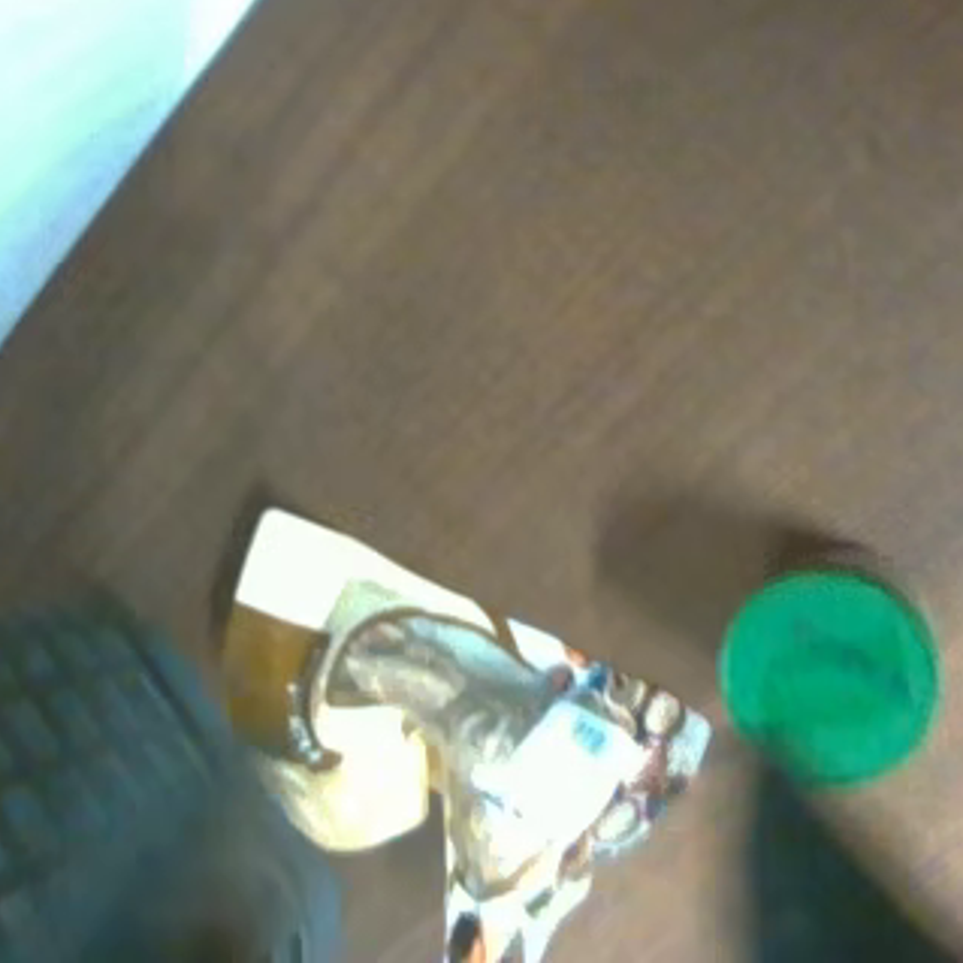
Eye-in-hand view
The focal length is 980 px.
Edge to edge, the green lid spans 6.5 centimetres.
